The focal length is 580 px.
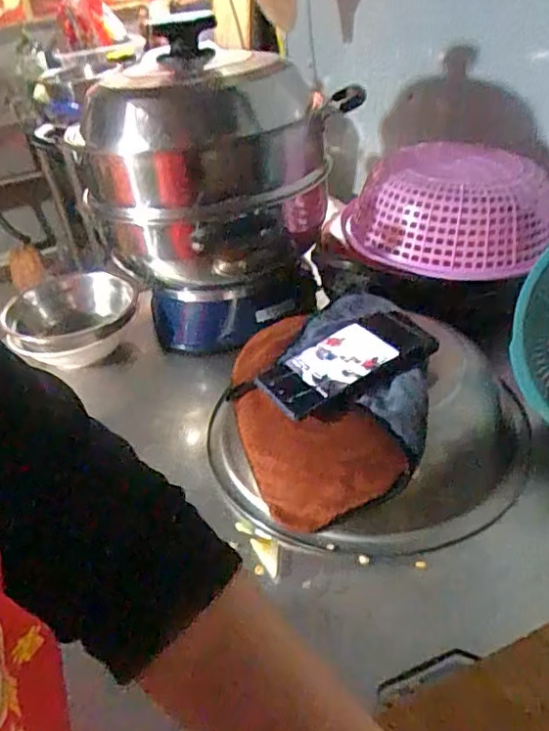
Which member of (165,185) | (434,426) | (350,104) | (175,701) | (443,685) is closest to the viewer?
(175,701)

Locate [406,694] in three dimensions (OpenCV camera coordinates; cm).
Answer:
(10.2, 25.5, 45.6)

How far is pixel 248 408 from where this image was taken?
0.61 meters

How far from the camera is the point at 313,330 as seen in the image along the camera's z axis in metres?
0.68

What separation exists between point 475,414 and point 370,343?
12.6cm

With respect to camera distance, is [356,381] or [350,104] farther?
[350,104]

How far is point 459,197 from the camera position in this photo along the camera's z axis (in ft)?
2.29

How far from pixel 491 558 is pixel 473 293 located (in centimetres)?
32.5

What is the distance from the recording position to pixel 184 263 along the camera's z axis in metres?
0.77

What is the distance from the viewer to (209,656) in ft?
1.08

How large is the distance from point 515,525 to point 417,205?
395mm

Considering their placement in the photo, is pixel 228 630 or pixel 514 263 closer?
pixel 228 630

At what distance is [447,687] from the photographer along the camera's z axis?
0.45 m

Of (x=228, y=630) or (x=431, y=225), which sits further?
(x=431, y=225)

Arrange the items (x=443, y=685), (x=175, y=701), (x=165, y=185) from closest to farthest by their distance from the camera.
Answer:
(x=175, y=701)
(x=443, y=685)
(x=165, y=185)

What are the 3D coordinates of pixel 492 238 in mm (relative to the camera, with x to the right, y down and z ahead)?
(270, -157, 720)

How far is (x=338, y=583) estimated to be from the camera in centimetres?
54.7

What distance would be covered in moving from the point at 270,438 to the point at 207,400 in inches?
14.02

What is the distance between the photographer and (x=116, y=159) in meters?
0.73

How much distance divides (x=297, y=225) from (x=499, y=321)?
335 millimetres

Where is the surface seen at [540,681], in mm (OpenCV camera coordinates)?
(200, 237, 442)

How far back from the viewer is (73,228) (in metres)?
2.56

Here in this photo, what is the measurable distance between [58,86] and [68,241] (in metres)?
0.64
